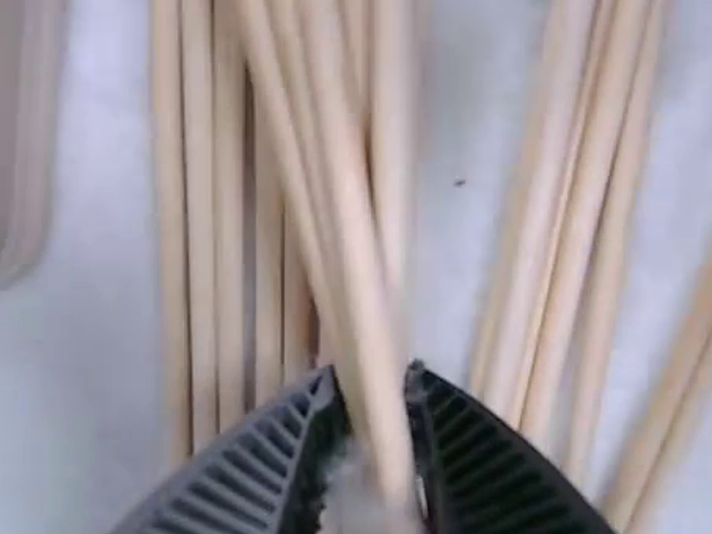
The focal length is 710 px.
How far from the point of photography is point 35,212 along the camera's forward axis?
14.5 centimetres

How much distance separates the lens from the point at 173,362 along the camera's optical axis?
0.496ft

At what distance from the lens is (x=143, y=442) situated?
16.5 cm

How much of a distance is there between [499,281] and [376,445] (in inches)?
1.66

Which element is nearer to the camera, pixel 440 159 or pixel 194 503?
pixel 194 503

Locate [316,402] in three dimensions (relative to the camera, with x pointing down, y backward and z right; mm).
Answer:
(23, -119, -6)

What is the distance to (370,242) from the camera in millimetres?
119

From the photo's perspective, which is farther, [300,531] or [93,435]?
[93,435]

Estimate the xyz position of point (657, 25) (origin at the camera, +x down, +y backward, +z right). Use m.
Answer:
(-0.042, -0.121, 0.052)

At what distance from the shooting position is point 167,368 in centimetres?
15.4

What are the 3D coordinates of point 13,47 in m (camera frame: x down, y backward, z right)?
(-0.039, -0.129, -0.061)

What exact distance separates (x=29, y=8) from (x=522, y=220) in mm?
98

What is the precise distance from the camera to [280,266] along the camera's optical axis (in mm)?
139

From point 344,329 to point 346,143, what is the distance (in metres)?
0.031

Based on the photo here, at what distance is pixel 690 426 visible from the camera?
0.147m

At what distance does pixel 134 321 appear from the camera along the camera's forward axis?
15.4 cm

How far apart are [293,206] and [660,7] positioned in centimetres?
7.2

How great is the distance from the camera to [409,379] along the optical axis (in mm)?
126

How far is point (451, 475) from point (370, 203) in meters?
0.045

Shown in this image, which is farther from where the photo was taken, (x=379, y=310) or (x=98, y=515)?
(x=98, y=515)

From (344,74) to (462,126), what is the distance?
2.8 centimetres
